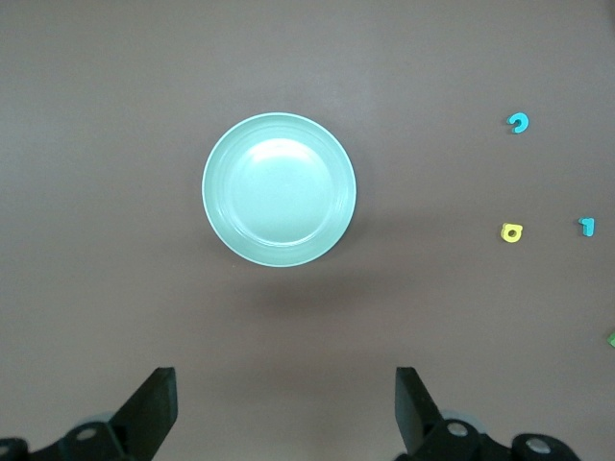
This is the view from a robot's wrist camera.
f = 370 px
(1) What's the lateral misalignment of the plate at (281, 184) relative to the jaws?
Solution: From here, 2.9 cm left.
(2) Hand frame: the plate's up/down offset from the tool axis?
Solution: A correction of 9.9 cm up.
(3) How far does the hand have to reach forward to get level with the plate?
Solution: 34.1 cm forward.
